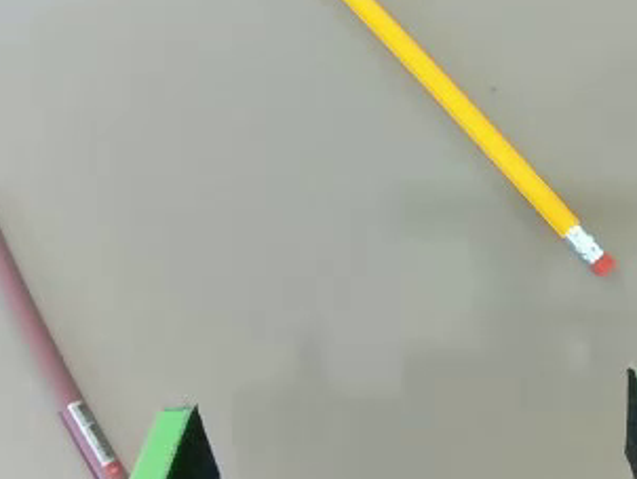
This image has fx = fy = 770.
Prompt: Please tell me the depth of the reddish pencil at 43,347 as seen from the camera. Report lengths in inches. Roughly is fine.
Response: 11 in

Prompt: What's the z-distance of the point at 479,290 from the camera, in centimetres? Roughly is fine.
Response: 25 cm

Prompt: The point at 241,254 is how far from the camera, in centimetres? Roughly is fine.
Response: 27 cm

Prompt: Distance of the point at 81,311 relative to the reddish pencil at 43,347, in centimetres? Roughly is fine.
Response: 2 cm

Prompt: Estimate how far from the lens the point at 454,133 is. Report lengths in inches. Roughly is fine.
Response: 10 in

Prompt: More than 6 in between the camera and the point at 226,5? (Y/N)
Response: Y

